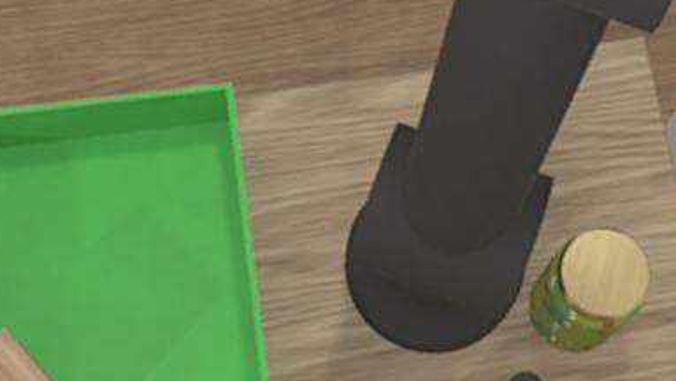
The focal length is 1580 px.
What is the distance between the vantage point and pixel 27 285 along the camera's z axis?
1101mm

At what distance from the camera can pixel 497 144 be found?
2.618 feet

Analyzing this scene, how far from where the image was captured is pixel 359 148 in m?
1.13

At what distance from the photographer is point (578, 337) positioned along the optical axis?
1.04 m

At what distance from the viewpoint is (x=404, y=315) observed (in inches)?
42.09

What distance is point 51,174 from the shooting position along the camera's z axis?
1.12 meters

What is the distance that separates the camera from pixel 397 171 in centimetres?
93.8
